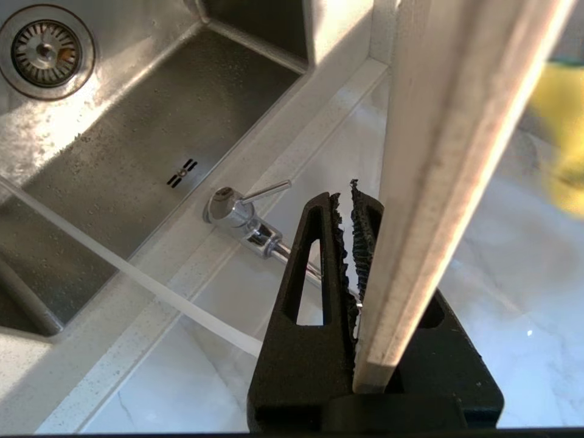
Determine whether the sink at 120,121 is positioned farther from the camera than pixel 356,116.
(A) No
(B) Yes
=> (A) No
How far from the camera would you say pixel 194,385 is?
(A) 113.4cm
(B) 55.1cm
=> (B) 55.1cm
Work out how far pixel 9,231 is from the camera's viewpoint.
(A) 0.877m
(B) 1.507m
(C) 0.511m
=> (C) 0.511m
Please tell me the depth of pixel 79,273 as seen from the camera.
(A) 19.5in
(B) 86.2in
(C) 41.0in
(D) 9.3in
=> (A) 19.5in
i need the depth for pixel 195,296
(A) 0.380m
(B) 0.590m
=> (B) 0.590m
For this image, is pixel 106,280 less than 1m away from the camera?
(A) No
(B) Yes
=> (B) Yes
